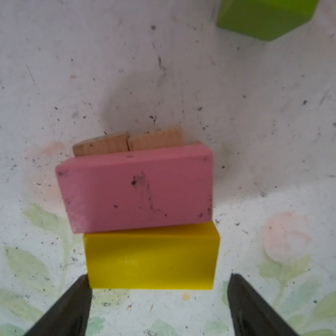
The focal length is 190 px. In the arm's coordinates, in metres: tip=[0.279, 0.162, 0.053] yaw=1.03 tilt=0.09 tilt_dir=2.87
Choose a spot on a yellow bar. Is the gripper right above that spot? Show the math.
Yellow bar: at (151, 255)
Spot straight below the gripper: (157, 285)
Gap right in the picture ≈ -0.003 m
Gap up in the picture ≈ 0.021 m
Picture right, in the arm's axes = (cos(yaw), sin(yaw)) = (cos(1.03), sin(1.03)) = (0.515, 0.857)
Picture up, in the arm's axes = (-sin(yaw), cos(yaw)) = (-0.857, 0.515)
Move = gap right × picture right + gap up × picture up = -0.003 × (0.515, 0.857) + 0.021 × (-0.857, 0.515) = (-0.020, 0.008) m
New position = tip + move = (0.279, 0.162) + (-0.020, 0.008) = (0.259, 0.170) m
Length of the move = √((-0.020)² + 0.008²) = 0.022 m
Lined up (within 0.02 m)? 0.022 ≥ 0.02, so no
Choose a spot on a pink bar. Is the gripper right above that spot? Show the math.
Pink bar: at (135, 189)
Spot straight below the gripper: (157, 285)
Gap right in the picture ≈ -0.009 m
Gap up in the picture ≈ 0.050 m
Picture right, in the arm's axes = (cos(yaw), sin(yaw)) = (cos(1.03), sin(1.03)) = (0.515, 0.857)
Picture up, in the arm's axes = (-sin(yaw), cos(yaw)) = (-0.857, 0.515)
Move = gap right × picture right + gap up × picture up = -0.009 × (0.515, 0.857) + 0.050 × (-0.857, 0.515) = (-0.047, 0.018) m
New position = tip + move = (0.279, 0.162) + (-0.047, 0.018) = (0.232, 0.180) m
Length of the move = √((-0.047)² + 0.018²) = 0.050 m
Lined up (within 0.02 m)? 0.050 ≥ 0.02, so no
